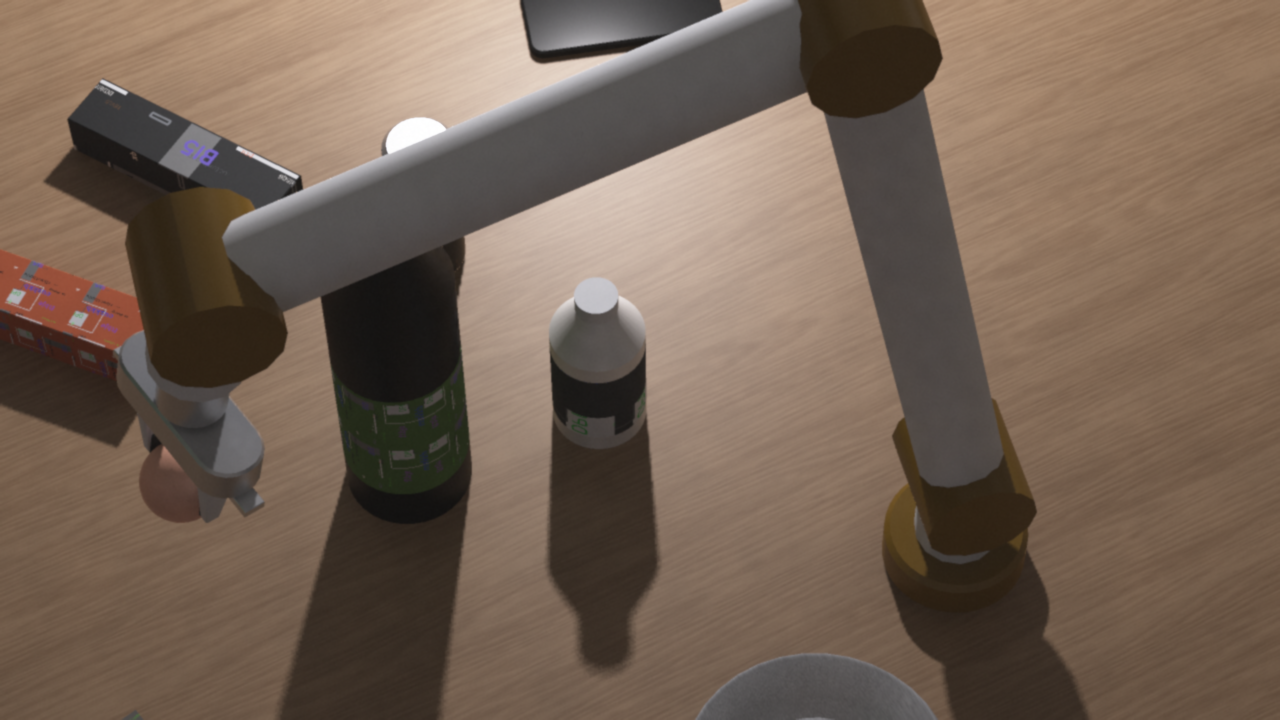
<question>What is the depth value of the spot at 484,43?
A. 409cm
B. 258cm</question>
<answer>B</answer>
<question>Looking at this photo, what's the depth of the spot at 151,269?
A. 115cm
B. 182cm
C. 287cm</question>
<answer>B</answer>
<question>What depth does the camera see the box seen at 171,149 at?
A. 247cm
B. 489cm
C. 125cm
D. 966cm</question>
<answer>A</answer>
